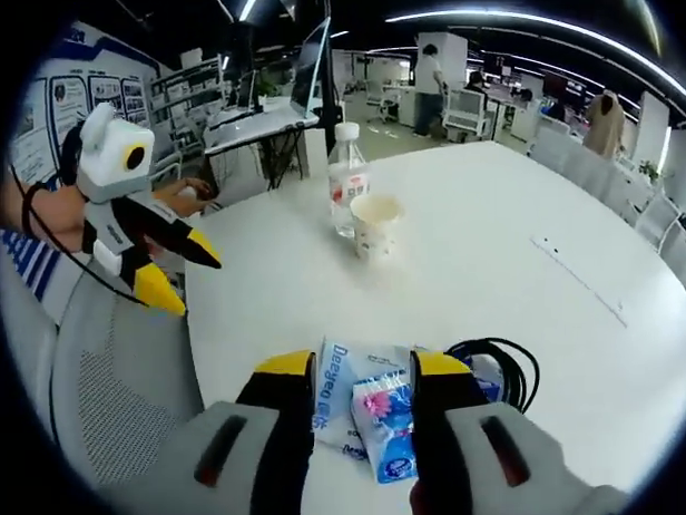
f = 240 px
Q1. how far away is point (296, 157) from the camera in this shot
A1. approximately 1998 mm

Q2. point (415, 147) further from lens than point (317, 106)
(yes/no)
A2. yes

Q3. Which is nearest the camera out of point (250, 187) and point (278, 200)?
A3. point (278, 200)

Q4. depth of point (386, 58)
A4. approximately 3473 mm

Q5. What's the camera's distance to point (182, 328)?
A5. approximately 270 mm

